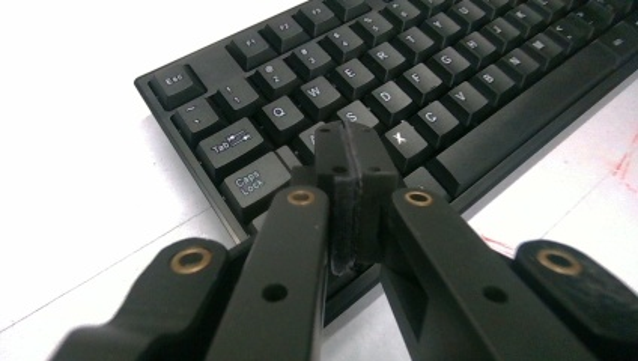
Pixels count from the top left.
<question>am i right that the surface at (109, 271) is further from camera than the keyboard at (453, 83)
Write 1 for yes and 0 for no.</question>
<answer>0</answer>
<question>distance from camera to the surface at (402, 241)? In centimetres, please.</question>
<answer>6.6 centimetres.</answer>
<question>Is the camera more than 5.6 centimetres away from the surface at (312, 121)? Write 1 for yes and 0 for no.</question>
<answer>1</answer>
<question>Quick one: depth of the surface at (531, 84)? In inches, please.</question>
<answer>6.1 inches.</answer>
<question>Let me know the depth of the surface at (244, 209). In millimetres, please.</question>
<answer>115 millimetres.</answer>
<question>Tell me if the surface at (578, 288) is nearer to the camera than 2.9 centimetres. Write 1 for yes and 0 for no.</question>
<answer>0</answer>
